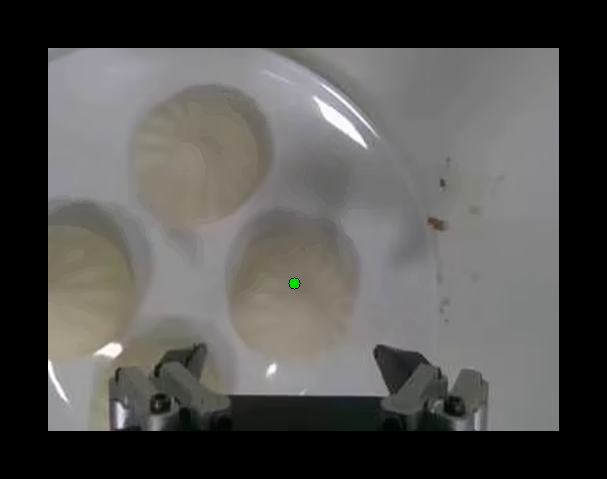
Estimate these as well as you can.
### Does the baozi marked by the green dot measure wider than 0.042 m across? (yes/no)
Yes.

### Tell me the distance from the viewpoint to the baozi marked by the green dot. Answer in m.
About 0.293 m.

